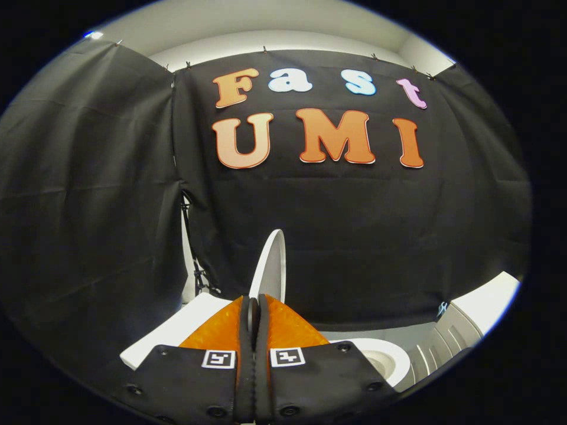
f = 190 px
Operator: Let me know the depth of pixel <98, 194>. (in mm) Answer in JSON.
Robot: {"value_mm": 483}
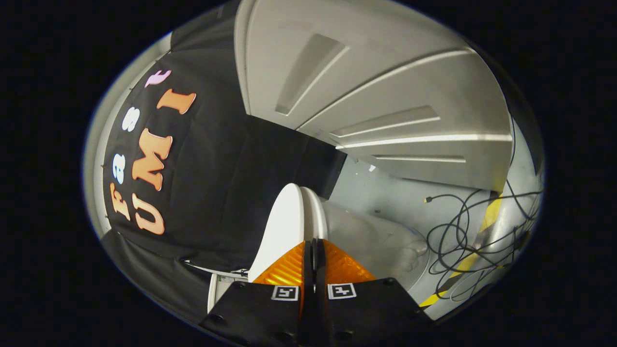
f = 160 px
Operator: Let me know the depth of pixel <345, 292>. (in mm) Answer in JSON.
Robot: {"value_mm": 58}
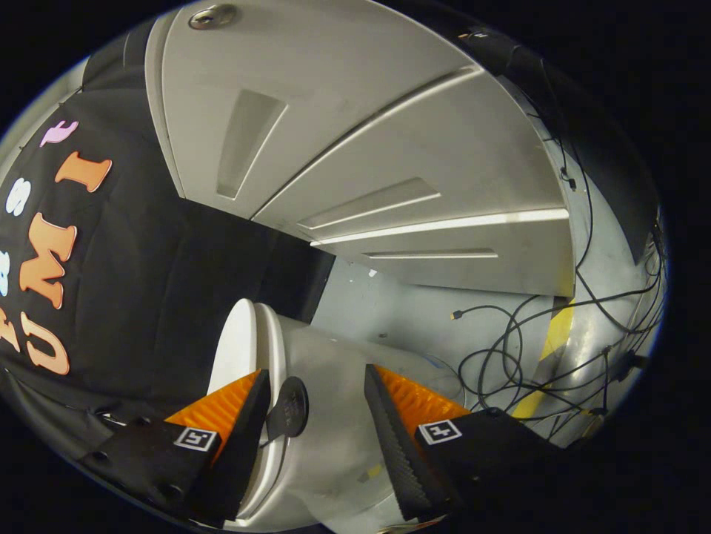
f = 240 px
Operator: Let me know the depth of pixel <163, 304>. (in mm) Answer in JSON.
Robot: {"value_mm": 772}
